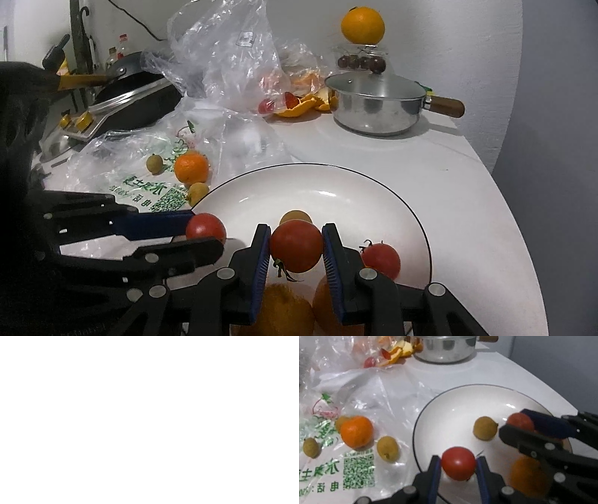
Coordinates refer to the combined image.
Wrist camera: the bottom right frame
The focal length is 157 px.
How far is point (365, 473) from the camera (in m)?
0.139
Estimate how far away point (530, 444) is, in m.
0.104
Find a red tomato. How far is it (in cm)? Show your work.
Pixel: (458, 466)
Edge pixels: (458, 446), (458, 481)
Apparent size = 481 - 446 = 35 px
True size ≈ 2.6 cm
Depth = focal length * true size / apparent size = 157 * 2.6 / 35 = 11.7 cm
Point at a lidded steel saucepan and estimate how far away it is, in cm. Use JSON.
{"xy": [444, 345], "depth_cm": 28.6}
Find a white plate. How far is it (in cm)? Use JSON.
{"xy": [448, 408], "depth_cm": 19.0}
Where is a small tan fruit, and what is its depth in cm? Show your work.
Pixel: (484, 427)
Edge pixels: (481, 440), (489, 417)
Apparent size = sqrt((489 - 481)^2 + (440 - 417)^2) = 24 px
True size ≈ 2.6 cm
Depth = focal length * true size / apparent size = 157 * 2.6 / 24 = 17.0 cm
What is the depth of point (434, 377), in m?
0.281
